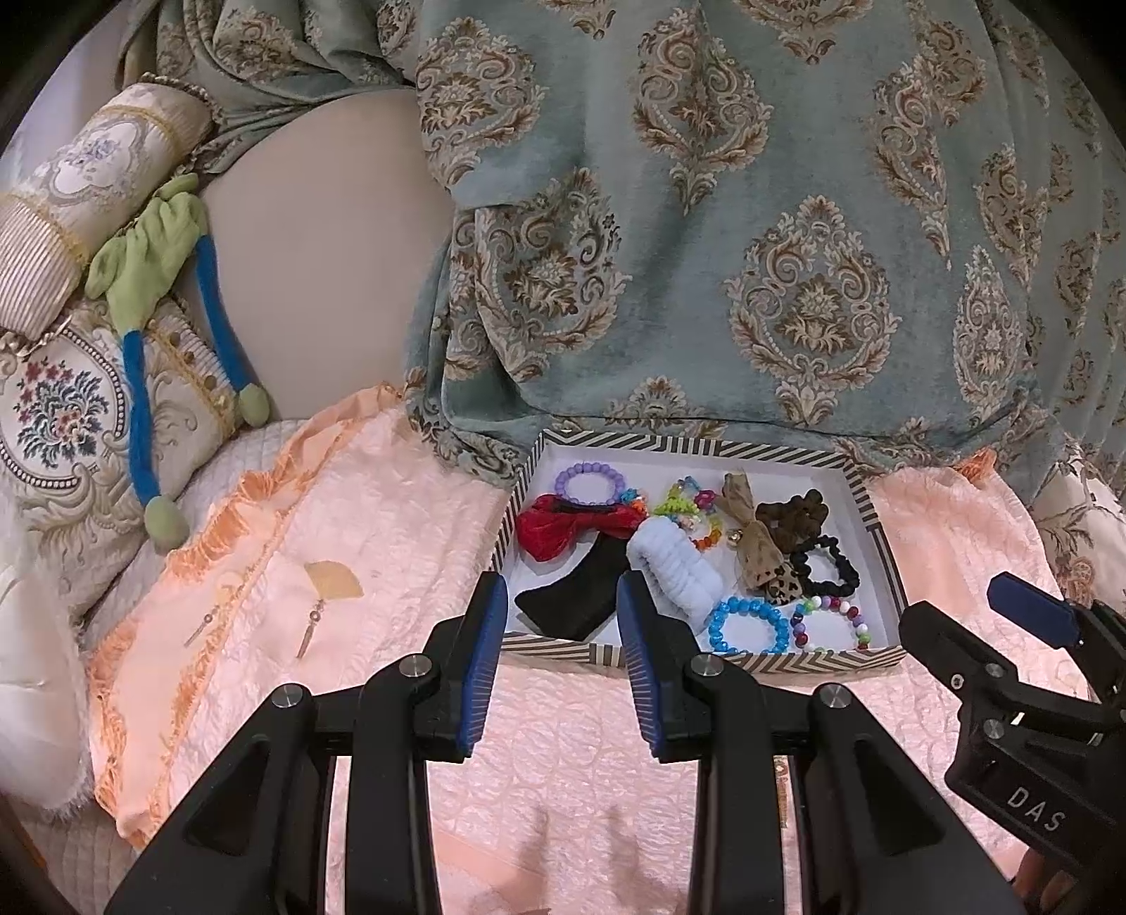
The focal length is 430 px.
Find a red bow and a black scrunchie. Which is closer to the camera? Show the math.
Red bow: pixel (553, 522), depth: about 35.4 cm
Black scrunchie: pixel (850, 579), depth: about 30.0 cm
Depths: 30.0 < 35.4
Closer: black scrunchie
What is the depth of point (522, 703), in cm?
25.6
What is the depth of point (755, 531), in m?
0.336
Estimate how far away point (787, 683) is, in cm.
24.9
